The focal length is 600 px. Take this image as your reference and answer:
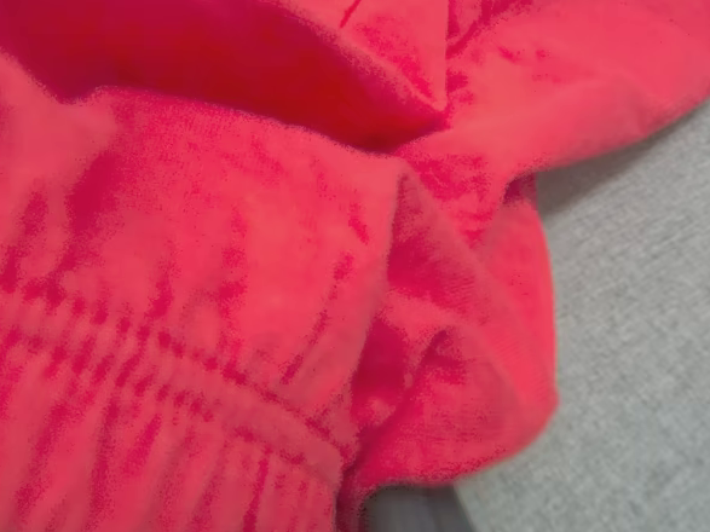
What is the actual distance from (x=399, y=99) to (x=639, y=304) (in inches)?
2.93

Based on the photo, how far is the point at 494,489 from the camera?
111mm

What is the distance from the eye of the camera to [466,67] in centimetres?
14.6

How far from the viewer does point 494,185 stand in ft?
0.391

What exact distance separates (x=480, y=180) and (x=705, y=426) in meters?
0.070

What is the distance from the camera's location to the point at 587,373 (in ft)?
0.421

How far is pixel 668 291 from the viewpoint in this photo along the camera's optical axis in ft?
0.468

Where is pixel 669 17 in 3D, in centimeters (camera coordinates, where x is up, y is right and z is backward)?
(7.1, 9.0, -17.2)

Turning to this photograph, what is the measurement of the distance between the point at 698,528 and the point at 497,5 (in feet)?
0.417

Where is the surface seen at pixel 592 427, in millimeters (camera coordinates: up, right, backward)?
(-33, 48, -121)

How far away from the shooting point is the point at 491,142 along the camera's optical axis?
0.412ft

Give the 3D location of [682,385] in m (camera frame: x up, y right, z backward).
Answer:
(-0.026, 0.070, -0.129)

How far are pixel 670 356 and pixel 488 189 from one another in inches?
2.29

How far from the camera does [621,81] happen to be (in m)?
0.148

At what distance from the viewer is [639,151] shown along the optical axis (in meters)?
0.169

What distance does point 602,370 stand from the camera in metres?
0.129

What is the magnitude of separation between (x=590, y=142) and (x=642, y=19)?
5.6 centimetres
